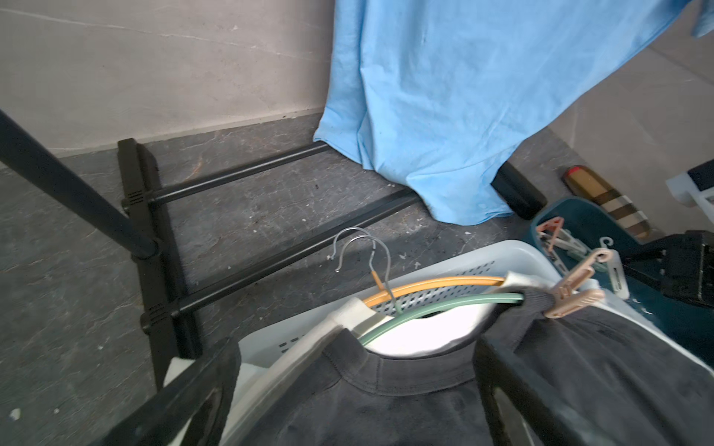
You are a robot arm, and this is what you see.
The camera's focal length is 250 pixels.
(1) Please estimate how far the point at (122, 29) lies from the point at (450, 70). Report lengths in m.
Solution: 0.444
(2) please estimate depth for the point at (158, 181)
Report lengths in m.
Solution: 0.381
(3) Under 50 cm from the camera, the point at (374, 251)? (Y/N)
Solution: Y
